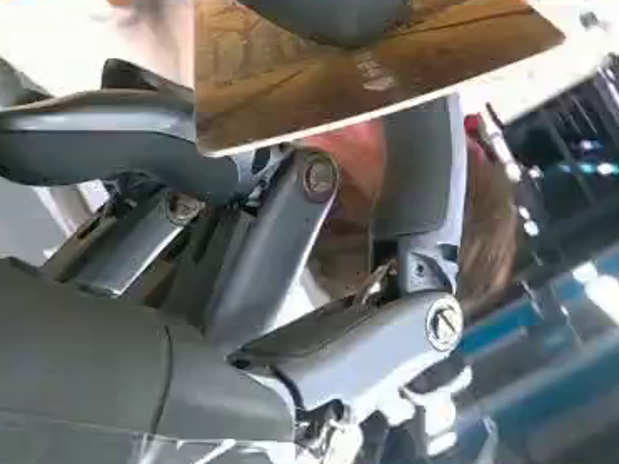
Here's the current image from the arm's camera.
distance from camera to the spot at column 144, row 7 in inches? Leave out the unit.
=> 26.9
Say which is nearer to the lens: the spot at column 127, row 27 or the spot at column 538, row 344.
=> spot at column 127, row 27
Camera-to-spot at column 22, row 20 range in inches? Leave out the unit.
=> 24.7
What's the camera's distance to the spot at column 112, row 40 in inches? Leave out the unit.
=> 26.0
